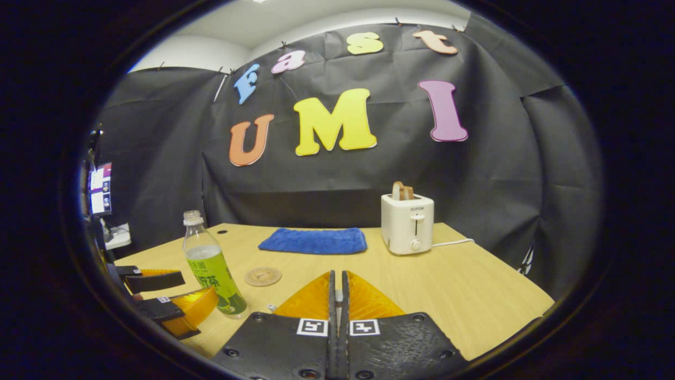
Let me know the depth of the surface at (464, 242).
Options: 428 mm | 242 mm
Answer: 428 mm
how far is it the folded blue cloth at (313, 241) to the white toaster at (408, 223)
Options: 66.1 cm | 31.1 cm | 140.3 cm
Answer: 31.1 cm
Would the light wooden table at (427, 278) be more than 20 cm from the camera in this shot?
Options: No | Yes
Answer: Yes
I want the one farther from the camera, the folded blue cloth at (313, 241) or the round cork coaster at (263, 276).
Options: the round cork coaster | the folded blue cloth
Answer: the folded blue cloth
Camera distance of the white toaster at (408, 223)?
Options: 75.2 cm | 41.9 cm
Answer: 41.9 cm
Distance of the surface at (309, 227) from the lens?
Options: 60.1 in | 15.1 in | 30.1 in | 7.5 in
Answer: 30.1 in
